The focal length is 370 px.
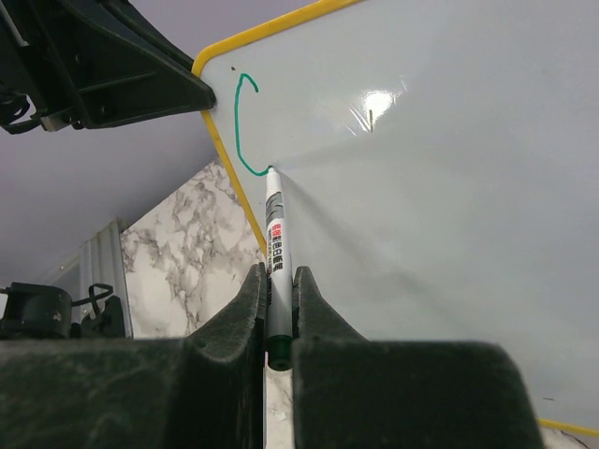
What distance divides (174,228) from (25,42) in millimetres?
416

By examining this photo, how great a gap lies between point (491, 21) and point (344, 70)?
0.061 meters

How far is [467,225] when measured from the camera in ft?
0.618

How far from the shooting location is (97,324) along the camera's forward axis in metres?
0.532

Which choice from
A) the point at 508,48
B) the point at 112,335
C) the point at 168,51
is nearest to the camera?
the point at 508,48

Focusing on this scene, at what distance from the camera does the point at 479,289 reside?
0.680ft

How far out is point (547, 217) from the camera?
170 millimetres

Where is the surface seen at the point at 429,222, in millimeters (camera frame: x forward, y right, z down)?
(196, 68, -3)

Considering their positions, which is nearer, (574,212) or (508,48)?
(508,48)

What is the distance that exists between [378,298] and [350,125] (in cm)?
11.8

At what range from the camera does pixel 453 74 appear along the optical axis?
151 millimetres

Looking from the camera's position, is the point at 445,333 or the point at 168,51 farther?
the point at 445,333

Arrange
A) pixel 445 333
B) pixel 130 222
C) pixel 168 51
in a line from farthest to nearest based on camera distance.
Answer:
1. pixel 130 222
2. pixel 445 333
3. pixel 168 51

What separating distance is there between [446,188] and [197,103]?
14.4cm

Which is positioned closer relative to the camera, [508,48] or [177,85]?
[508,48]

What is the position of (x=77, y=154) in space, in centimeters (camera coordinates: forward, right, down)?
(59.4, -36.8, -11.9)

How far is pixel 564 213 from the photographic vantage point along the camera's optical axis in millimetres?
166

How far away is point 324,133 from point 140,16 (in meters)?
0.134

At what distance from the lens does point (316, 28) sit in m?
0.163

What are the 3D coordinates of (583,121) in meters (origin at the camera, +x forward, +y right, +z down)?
(0.143, 0.111, -0.042)

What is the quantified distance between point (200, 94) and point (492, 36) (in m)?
0.146

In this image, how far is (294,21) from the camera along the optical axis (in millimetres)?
165

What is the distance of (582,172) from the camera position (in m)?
0.153
